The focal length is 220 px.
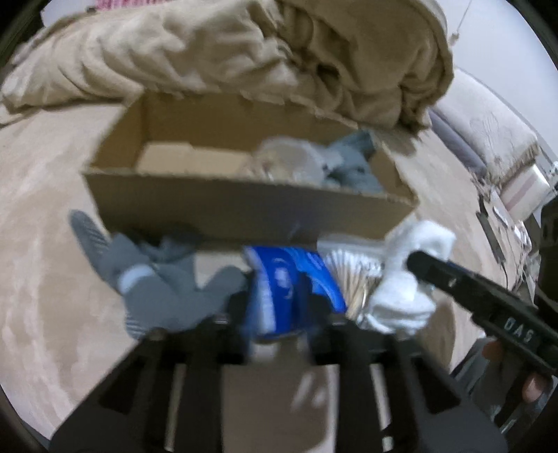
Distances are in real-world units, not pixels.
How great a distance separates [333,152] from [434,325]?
212mm

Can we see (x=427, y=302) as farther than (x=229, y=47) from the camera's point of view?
No

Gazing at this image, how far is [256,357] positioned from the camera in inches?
4.77

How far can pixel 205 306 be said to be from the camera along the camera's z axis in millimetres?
109

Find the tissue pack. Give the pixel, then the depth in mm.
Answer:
[289,289], 115 mm

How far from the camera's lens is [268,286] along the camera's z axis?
11.3 cm

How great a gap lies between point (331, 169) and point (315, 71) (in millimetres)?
294

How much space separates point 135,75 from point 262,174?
0.293 metres

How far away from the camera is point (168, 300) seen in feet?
0.323

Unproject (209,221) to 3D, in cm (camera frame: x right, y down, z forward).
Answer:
(-4.3, -0.3, 13.0)

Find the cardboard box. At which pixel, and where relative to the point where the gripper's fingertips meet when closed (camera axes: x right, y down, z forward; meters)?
(243, 208), offset (-0.019, -0.045, -0.007)

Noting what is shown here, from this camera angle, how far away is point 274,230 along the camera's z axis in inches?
5.96

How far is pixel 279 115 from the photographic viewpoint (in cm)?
19.8

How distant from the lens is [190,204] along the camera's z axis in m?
0.112

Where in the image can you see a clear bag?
(352,271)

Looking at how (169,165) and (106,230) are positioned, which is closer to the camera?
(106,230)

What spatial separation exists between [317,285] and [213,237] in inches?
3.12

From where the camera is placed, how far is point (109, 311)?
0.101 metres

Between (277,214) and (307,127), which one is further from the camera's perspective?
(307,127)

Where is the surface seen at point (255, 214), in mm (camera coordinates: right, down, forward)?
(-13, -7, 130)
